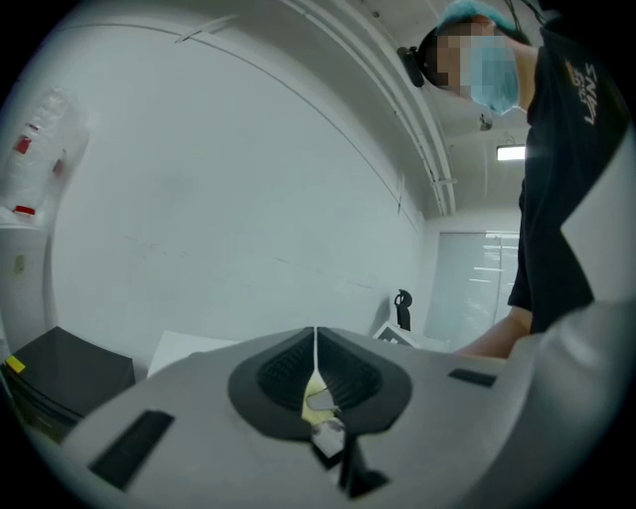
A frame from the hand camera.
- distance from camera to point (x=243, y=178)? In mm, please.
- About 617 mm
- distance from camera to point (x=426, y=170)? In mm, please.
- About 1563 mm
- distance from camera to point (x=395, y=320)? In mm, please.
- About 1774 mm
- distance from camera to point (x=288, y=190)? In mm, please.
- About 766 mm
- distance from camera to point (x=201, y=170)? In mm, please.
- About 494 mm
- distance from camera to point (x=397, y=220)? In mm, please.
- About 1622 mm
